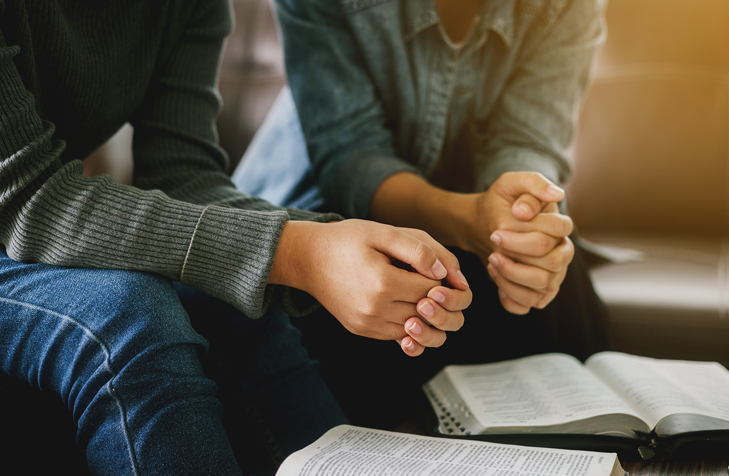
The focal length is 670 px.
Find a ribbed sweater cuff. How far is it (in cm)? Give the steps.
Pixel: (234, 256)
Edge pixels: (229, 302), (240, 210)
Size in pixels = sqrt((240 - 229)^2 + (302 - 210)^2) = 93 px
Real size: about 8.5 cm
Depth = focal length * real size / size in pixels = 670 * 8.5 / 93 = 61.2 cm
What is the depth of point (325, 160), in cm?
92.7
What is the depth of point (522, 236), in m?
0.74
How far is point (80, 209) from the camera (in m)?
0.61
